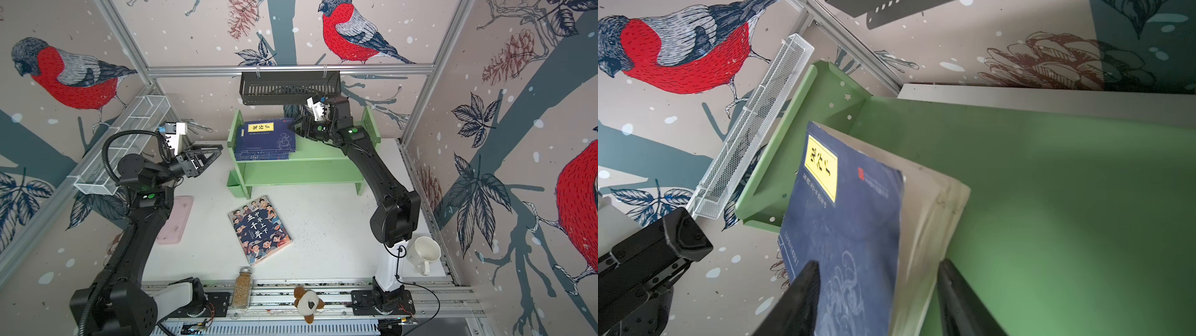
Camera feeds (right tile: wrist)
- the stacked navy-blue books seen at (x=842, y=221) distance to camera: 155 millimeters
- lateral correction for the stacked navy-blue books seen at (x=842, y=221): Left
